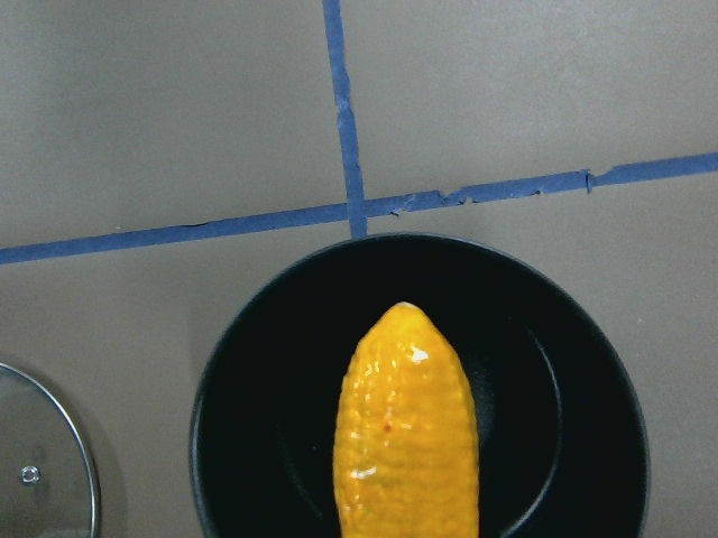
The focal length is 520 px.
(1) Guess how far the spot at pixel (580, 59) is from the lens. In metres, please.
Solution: 0.285
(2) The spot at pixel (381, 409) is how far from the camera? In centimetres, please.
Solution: 19.4
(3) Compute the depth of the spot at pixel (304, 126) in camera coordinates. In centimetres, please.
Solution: 30.5
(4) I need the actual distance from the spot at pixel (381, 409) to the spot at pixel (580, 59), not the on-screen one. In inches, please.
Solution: 8.7
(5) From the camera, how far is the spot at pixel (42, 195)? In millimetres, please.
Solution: 326
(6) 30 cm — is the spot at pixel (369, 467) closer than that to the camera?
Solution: yep
